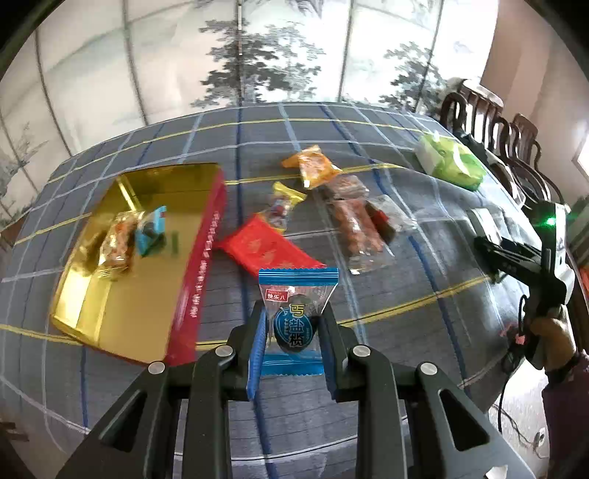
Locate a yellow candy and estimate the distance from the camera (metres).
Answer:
(282, 206), 0.259 metres

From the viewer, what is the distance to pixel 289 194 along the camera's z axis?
26.6cm

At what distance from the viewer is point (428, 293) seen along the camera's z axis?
0.220 m

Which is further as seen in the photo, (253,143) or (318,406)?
(253,143)

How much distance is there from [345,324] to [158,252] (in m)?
0.225

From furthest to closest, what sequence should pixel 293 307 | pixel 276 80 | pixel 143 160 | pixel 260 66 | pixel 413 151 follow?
pixel 276 80
pixel 260 66
pixel 413 151
pixel 143 160
pixel 293 307

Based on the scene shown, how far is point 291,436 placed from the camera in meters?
0.138

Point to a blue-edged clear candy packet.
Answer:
(295, 321)

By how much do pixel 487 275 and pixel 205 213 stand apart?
14.53 inches

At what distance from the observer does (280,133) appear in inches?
15.79

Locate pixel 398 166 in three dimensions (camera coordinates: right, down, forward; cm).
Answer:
(17.4, -13.8, 32.7)

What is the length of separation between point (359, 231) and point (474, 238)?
20.3cm

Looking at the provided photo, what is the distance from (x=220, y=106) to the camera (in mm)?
843

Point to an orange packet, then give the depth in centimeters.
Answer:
(313, 168), 29.2 centimeters

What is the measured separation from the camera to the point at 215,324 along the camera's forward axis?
0.196m

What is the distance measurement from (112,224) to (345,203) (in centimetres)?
30.9

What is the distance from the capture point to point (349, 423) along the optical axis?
0.146m

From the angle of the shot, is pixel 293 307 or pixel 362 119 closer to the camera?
pixel 293 307

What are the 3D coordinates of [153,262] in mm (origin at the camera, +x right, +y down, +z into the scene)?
(-165, 14, 230)

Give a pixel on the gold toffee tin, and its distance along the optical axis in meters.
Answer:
[122, 295], 0.203 meters

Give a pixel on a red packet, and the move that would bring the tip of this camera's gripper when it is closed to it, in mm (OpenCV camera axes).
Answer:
(265, 251), offset (-28, -34, 99)

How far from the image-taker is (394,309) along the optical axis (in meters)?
0.210
